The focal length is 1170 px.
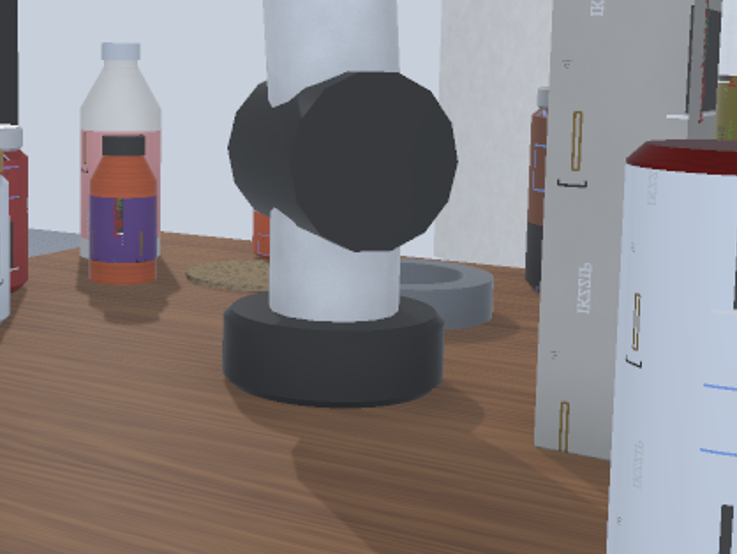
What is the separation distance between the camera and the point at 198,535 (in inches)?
14.99

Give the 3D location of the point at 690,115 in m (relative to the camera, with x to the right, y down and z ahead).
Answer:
(0.118, -0.060, 0.443)

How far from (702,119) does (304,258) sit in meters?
0.182

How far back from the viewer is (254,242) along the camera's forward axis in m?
0.903

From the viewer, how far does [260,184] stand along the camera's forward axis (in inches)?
21.45

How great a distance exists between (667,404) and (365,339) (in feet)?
0.837

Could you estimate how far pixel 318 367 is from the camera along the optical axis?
51.9cm

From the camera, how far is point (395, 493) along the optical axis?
428 millimetres

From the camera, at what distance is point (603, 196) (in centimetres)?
45.8

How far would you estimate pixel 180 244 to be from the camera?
3.191 ft

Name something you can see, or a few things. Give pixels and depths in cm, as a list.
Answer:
- can (734, 426): 26.8 cm
- bottle (122, 214): 78.0 cm

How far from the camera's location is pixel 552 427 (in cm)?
48.1

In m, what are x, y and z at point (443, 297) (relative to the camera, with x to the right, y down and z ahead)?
(0.042, 0.011, 0.686)
